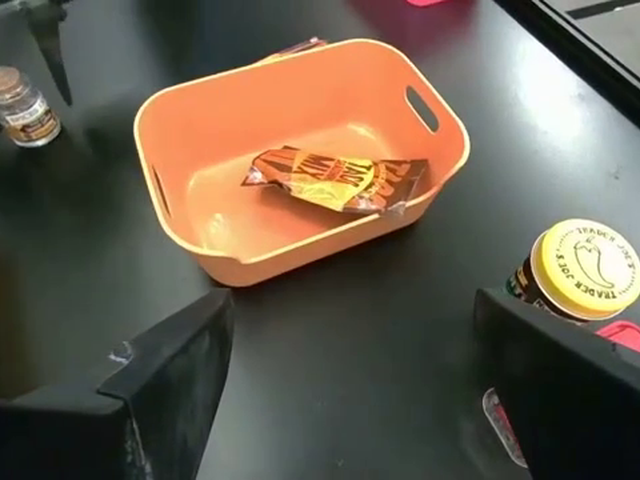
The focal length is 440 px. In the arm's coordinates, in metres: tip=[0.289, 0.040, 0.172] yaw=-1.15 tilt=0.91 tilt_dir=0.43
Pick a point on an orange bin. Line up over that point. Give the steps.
Orange bin: pixel (259, 110)
Going straight down, the gripper lands at: (349, 421)
Offset right in the image ≈ -0.066 m
Offset up in the image ≈ 0.224 m
Image right, in the arm's axes = (cos(yaw), sin(yaw)) = (cos(-1.15), sin(-1.15)) = (0.408, -0.913)
Image up, in the arm's axes = (-sin(yaw), cos(yaw)) = (0.913, 0.408)
Move = offset right · image right + offset up · image up = -0.066 · (0.408, -0.913) + 0.224 · (0.913, 0.408) = (0.178, 0.152) m
Goal = tip + move = (0.289, 0.040) + (0.178, 0.152) = (0.467, 0.192) m
Length of the move = √(0.178² + 0.152²) = 0.234 m
Lined up already (within 0.02 m)? 0.234 ≥ 0.02, so no
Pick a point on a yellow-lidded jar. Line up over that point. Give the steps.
Yellow-lidded jar: pixel (582, 271)
Going straight down, the gripper lands at: (349, 421)
Offset right in the image ≈ 0.108 m
Offset up in the image ≈ 0.050 m
Image right, in the arm's axes = (cos(yaw), sin(yaw)) = (cos(-1.15), sin(-1.15)) = (0.408, -0.913)
Image up, in the arm's axes = (-sin(yaw), cos(yaw)) = (0.913, 0.408)
Move = offset right · image right + offset up · image up = 0.108 · (0.408, -0.913) + 0.050 · (0.913, 0.408) = (0.090, -0.078) m
Goal = tip + move = (0.289, 0.040) + (0.090, -0.078) = (0.379, -0.038) m
Length of the move = √(0.090² + (-0.078)²) = 0.119 m
Lined up already (within 0.02 m)? 0.119 ≥ 0.02, so no
